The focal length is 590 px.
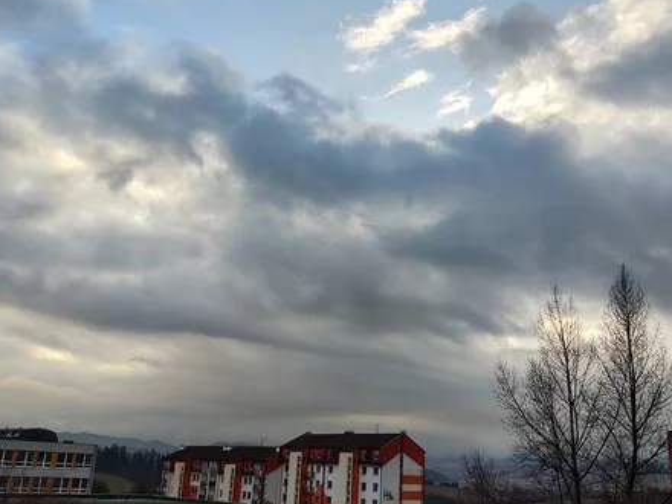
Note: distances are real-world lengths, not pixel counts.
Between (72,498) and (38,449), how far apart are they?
35.6 metres

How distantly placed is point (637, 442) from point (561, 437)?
1953 mm

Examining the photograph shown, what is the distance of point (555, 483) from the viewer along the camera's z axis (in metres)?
16.9

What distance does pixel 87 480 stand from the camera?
77.8 m

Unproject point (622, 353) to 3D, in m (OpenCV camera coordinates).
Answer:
(7.91, 2.80, 16.02)

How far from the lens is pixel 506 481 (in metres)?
24.5

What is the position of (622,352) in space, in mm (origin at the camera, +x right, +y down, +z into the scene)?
(7913, 2761, 16034)

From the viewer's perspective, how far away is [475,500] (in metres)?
57.5

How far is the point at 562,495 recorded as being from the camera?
16924mm

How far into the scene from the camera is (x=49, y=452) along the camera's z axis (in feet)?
248

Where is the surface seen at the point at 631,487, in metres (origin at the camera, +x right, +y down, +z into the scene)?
(7.64, 6.08, 15.12)

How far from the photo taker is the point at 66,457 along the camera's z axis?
76736 millimetres

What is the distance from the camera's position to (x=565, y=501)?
58.2 ft

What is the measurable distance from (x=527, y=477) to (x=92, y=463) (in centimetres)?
7372

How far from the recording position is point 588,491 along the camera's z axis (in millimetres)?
16732
